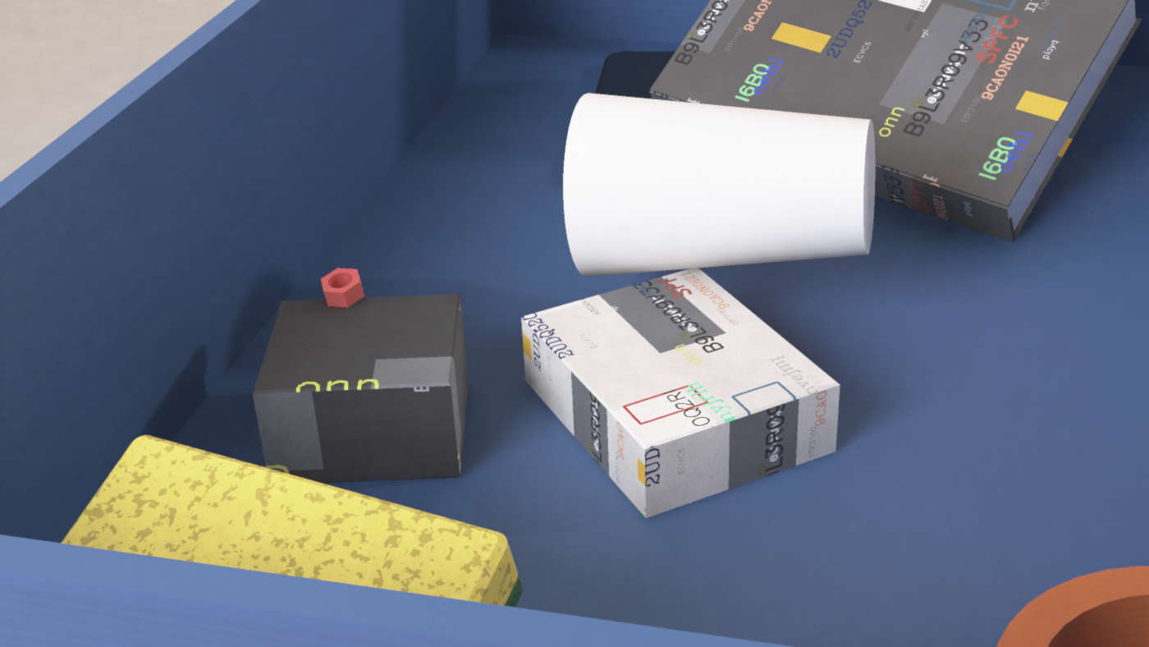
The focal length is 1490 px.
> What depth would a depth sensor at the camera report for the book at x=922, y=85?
62.9cm.
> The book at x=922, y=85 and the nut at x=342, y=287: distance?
27.2cm.
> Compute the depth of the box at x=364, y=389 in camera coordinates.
46.8cm.
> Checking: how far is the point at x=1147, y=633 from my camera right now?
36.3cm.
